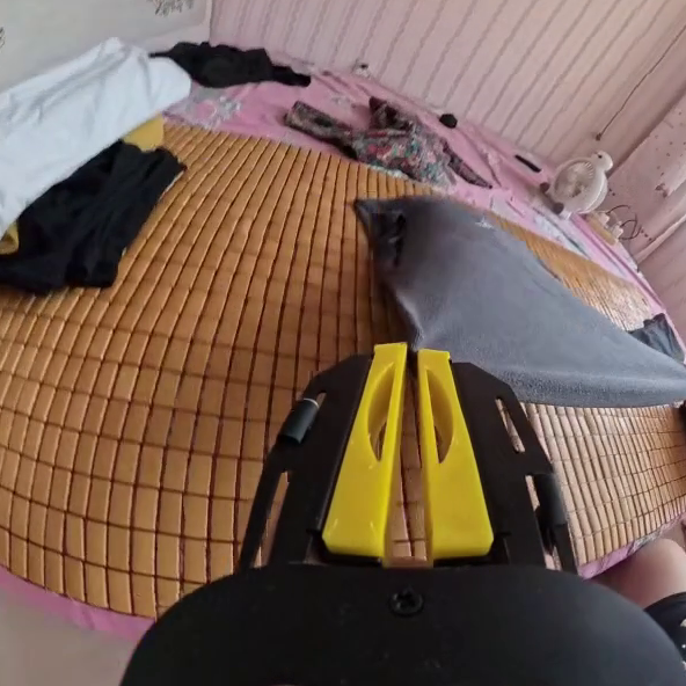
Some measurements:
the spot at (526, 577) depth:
4.3 cm
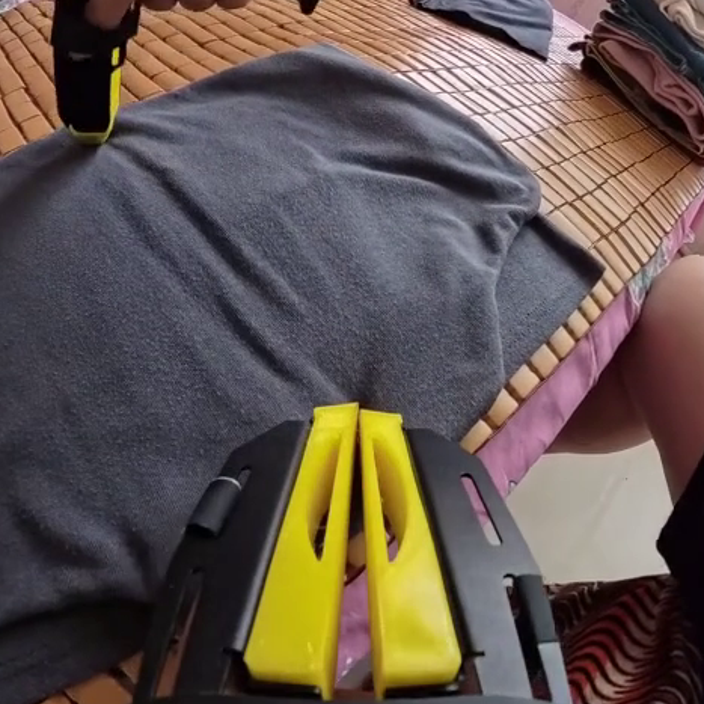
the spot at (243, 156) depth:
29.5 cm
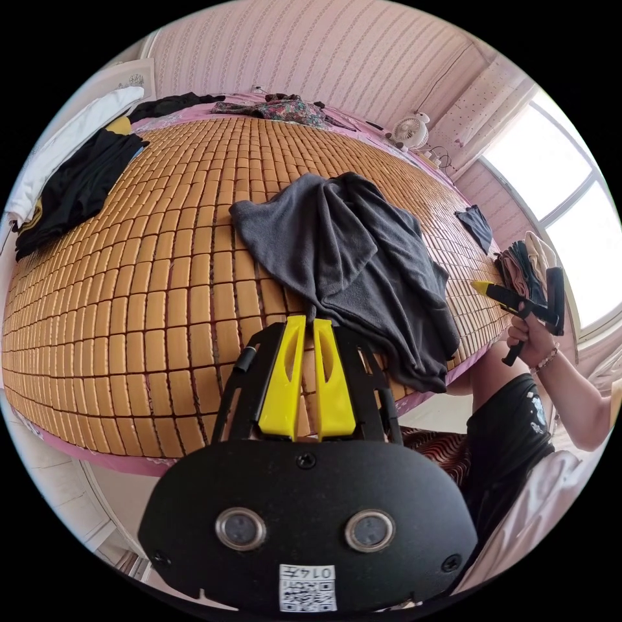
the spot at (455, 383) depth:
55.8 cm
